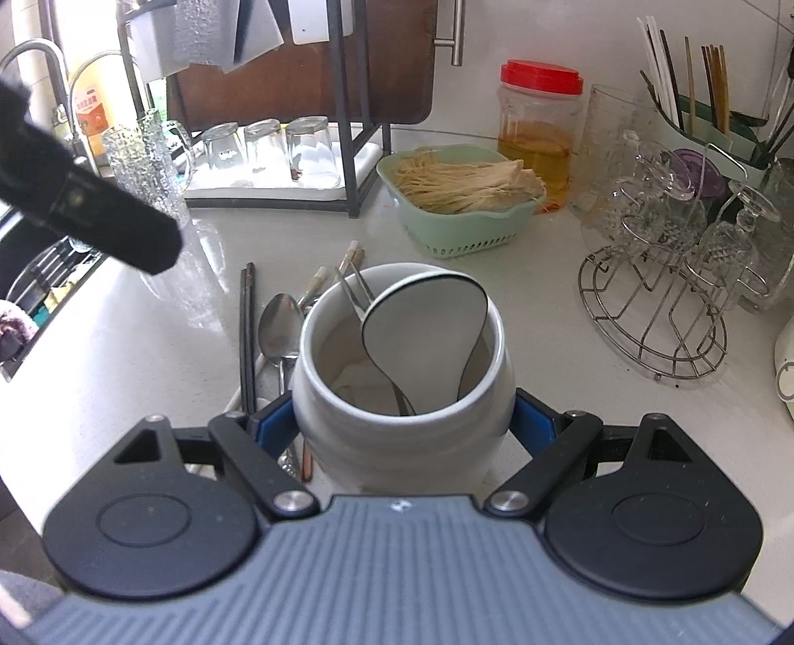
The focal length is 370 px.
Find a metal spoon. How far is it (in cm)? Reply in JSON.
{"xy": [279, 323], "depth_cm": 26.1}
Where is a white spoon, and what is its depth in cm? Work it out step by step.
Location: (423, 328)
Edge pixels: (399, 389), (441, 270)
Apparent span = √((441 − 399)² + (389 − 270)²) = 126 px
Real span ≈ 4.1 cm
Distance from the camera = focal length × real span / apparent span = 370 × 4.1 / 126 = 12.0 cm
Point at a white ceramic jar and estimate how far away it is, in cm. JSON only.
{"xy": [445, 451], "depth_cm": 9.2}
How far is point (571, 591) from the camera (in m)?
0.034
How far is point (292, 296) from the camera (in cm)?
30.3
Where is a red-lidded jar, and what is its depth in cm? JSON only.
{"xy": [539, 95], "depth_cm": 30.4}
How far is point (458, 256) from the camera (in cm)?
33.0
